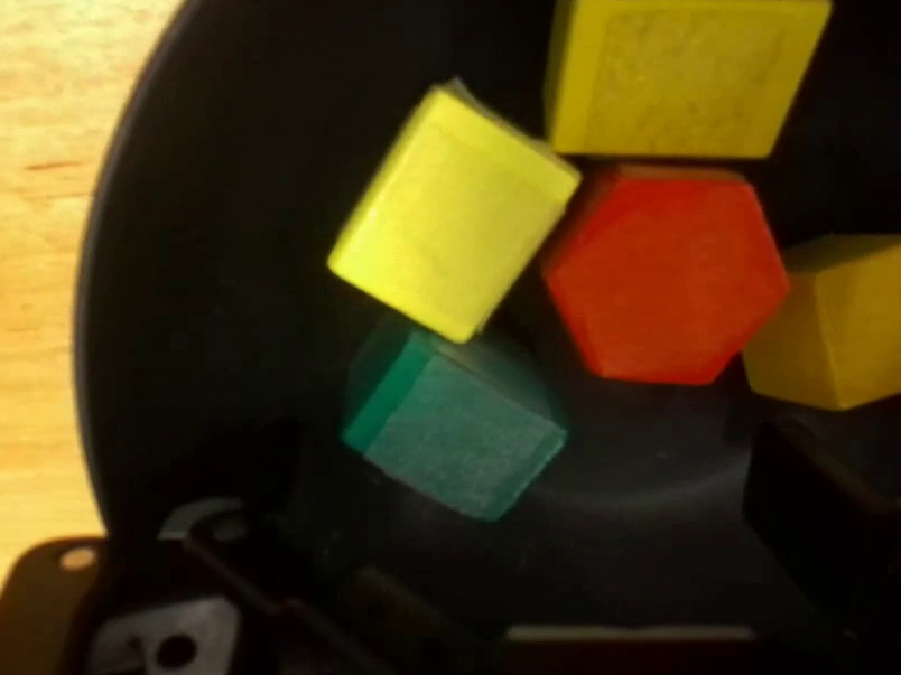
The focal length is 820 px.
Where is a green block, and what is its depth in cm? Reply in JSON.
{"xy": [453, 414], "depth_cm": 14.3}
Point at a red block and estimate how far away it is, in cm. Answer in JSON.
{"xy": [667, 280], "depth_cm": 13.8}
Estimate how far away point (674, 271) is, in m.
0.137
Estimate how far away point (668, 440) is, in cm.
17.7
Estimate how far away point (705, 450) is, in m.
0.177
